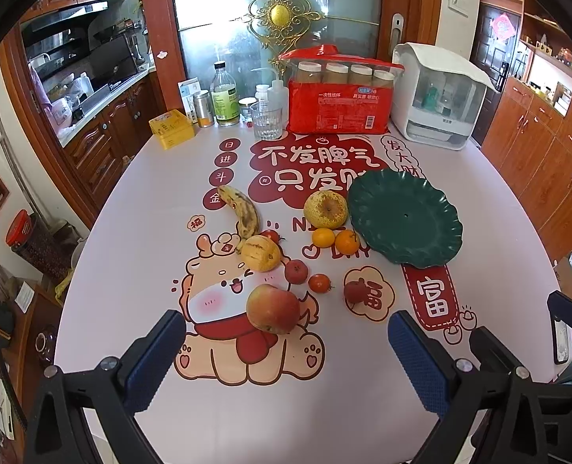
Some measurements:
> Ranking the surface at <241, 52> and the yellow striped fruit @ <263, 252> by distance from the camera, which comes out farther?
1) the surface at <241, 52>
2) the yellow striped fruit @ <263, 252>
1
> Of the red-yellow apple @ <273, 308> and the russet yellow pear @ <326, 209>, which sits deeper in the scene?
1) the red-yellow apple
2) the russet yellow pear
2
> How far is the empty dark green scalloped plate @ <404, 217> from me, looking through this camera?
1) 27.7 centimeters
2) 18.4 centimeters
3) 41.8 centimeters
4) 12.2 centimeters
3
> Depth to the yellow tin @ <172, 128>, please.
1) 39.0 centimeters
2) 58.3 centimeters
2
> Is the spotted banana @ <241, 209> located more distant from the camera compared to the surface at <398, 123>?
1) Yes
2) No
2
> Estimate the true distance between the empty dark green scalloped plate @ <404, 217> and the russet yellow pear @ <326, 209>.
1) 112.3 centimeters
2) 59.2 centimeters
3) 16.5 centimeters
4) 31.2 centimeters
3
